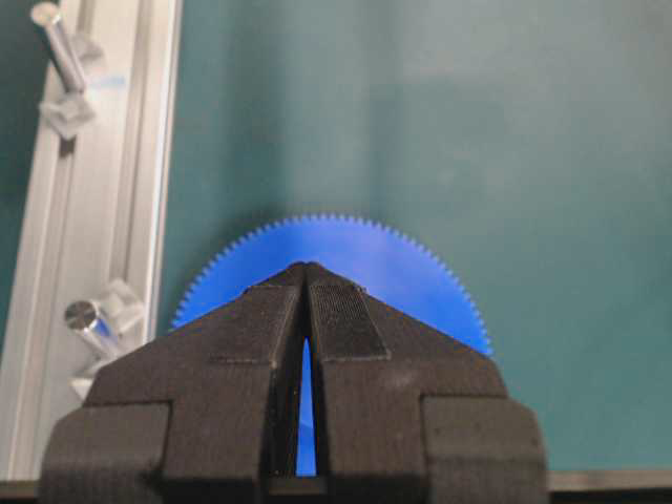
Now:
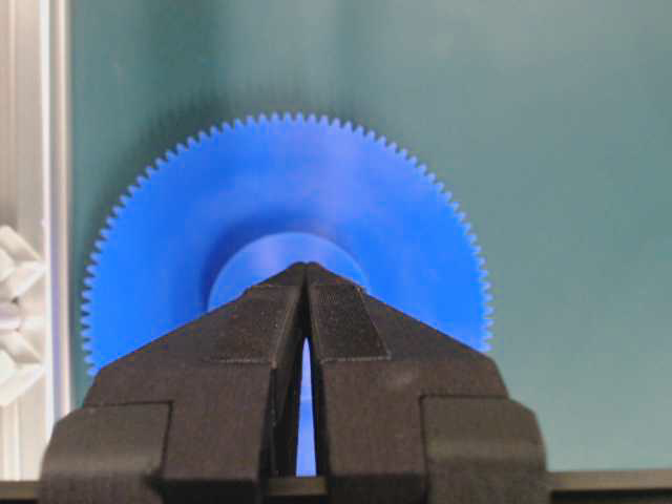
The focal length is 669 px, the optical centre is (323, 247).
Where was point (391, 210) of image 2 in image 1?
[412, 290]
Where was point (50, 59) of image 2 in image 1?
[162, 165]
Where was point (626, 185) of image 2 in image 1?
[598, 283]
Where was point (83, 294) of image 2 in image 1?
hidden
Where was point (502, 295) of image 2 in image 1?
[502, 366]
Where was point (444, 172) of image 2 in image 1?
[455, 264]
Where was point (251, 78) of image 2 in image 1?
[305, 191]
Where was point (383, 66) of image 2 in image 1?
[405, 188]
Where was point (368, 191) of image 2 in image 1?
[394, 275]
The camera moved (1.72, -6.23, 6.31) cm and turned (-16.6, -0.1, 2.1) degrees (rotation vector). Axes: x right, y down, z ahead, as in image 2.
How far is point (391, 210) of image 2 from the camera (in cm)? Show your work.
Match in image 1: (412, 290)
Lens distortion: small
Without the rotation = (412, 290) rotated by (16.6, 0.1, -2.1) degrees = (413, 90)
Parallax in y = 90 - 210 = -120 px
Pixels from centre = 90 - 247 = -157 px
Depth = (focal length * move down - pixels from centre * move ahead) / parallax = (669 * (-6.23) - (-157) * 6.31) / (-120) = (-4167.87 - (-990.67)) / (-120) = -3177.2 / (-120) = 26.5 cm
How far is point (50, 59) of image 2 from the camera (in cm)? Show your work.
Match in image 1: (162, 165)
Lens distortion: small
Without the rotation = (162, 165) rotated by (16.6, 0.1, -2.1) degrees = (143, -38)
Parallax in y = -38 - 59 = -97 px
Pixels from centre = -38 - 247 = -285 px
Depth = (focal length * move down - pixels from centre * move ahead) / parallax = (669 * (-6.23) - (-285) * 6.31) / (-97) = (-4167.87 - (-1798.35)) / (-97) = -2369.52 / (-97) = 24.4 cm
